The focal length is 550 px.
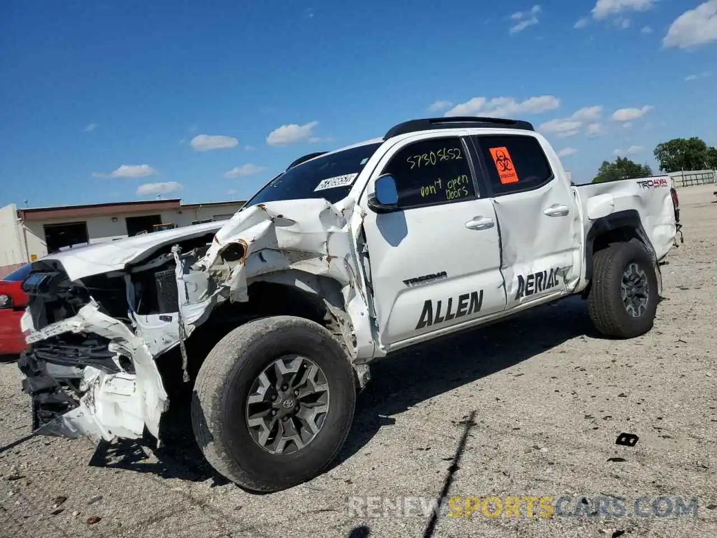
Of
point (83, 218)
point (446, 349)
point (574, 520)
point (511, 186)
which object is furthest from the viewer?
point (83, 218)

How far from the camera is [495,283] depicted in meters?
4.07

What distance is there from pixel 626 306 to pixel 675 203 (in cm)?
165

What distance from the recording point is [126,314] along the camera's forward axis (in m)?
3.27

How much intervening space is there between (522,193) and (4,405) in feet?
17.2

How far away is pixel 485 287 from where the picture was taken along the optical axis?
4.00 m

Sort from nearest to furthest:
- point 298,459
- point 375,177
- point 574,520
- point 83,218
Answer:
point 574,520
point 298,459
point 375,177
point 83,218

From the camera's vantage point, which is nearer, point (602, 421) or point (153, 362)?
point (153, 362)

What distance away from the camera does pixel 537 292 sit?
4445 mm

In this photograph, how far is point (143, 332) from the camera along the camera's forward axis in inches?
112

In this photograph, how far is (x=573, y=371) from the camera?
14.7ft

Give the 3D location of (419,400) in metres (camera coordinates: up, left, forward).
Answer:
(-1.02, -0.47, 4.23)

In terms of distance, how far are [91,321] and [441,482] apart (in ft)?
6.79

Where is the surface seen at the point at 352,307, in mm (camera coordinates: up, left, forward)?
(-235, 39, 3359)

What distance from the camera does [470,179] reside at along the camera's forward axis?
414 centimetres

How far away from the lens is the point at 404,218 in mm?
3619

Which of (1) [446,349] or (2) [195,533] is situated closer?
(2) [195,533]

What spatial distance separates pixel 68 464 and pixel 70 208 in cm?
2425

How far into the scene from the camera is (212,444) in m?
2.75

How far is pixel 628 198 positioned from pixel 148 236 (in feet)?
14.0

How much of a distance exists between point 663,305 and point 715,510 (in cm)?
437

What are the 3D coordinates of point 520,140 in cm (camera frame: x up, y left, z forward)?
(110, -139, 472)

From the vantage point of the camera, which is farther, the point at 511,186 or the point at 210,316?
the point at 511,186
